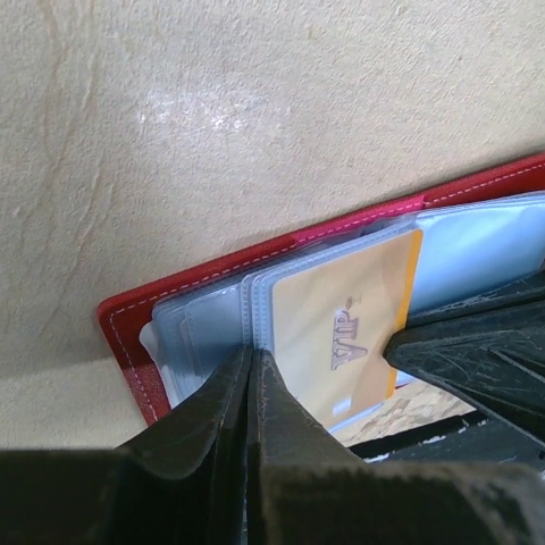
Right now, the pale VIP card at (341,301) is thirty-four millimetres from the gripper tips.
